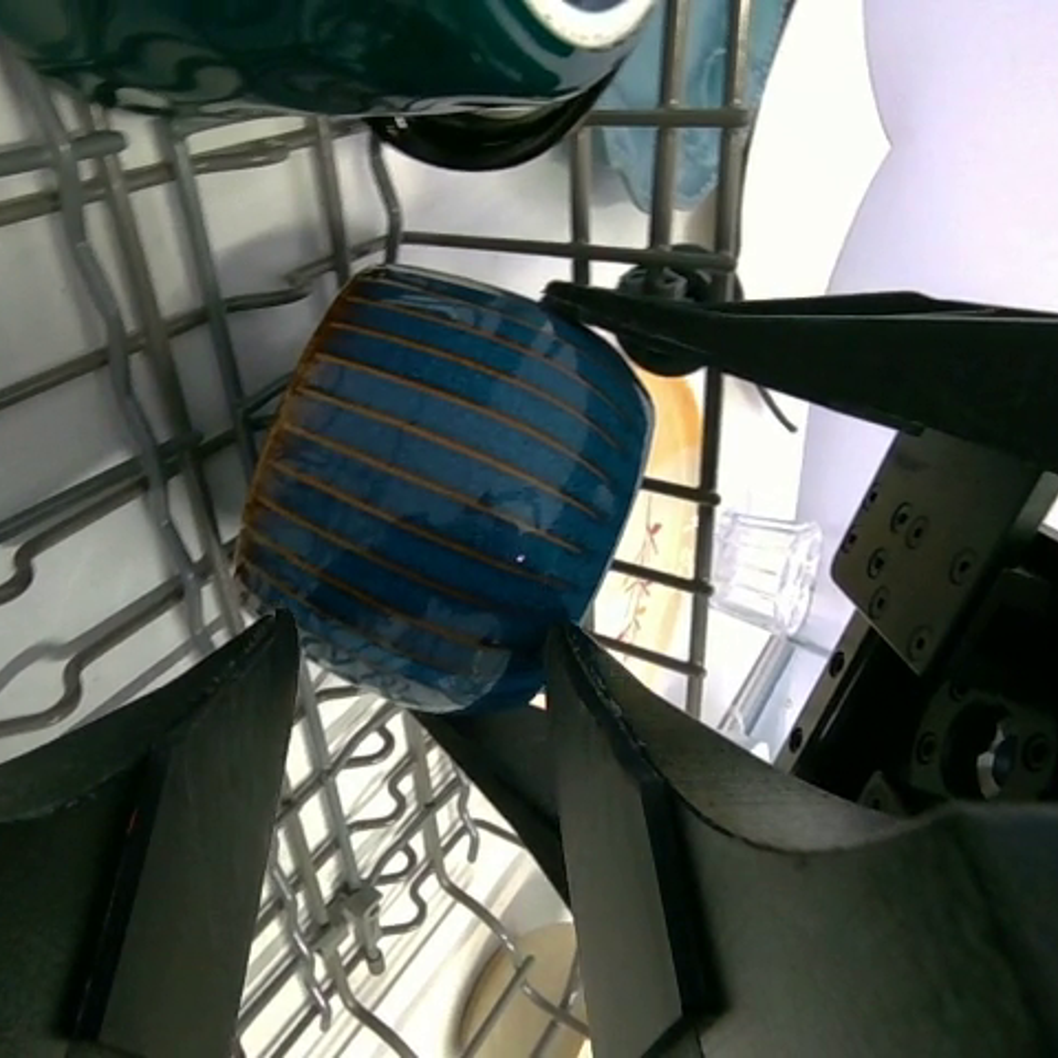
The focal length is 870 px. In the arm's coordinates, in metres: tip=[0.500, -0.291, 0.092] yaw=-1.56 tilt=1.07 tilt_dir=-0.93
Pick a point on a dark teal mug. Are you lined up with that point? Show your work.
Dark teal mug: pixel (404, 65)
Where the gripper would land if it went straight down: (418, 637)
Offset right in the picture ≈ -0.010 m
Offset up in the picture ≈ 0.086 m
Picture right, in the arm's axes = (cos(yaw), sin(yaw)) = (cos(-1.56), sin(-1.56)) = (0.011, -1.000)
Picture up, in the arm's axes = (-sin(yaw), cos(yaw)) = (1.000, 0.011)
Move = offset right × picture right + offset up × picture up = -0.010 × (0.011, -1.000) + 0.086 × (1.000, 0.011) = (0.086, 0.011) m
New position = tip + move = (0.500, -0.291) + (0.086, 0.011) = (0.586, -0.280) m
Length of the move = √(0.086² + 0.011²) = 0.087 m
Lined up (within 0.02 m)? 0.087 ≥ 0.02, so no
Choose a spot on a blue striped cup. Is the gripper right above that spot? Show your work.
Blue striped cup: pixel (448, 474)
Where the gripper would land if it went straight down: (418, 637)
Offset right in the picture ≈ 0.007 m
Offset up in the picture ≈ 0.027 m
Picture right, in the arm's axes = (cos(yaw), sin(yaw)) = (cos(-1.56), sin(-1.56)) = (0.011, -1.000)
Picture up, in the arm's axes = (-sin(yaw), cos(yaw)) = (1.000, 0.011)
Move = offset right × picture right + offset up × picture up = 0.007 × (0.011, -1.000) + 0.027 × (1.000, 0.011) = (0.027, -0.007) m
New position = tip + move = (0.500, -0.291) + (0.027, -0.007) = (0.527, -0.298) m
Length of the move = √(0.027² + (-0.007)²) = 0.028 m
Lined up (within 0.02 m)? 0.028 ≥ 0.02, so no
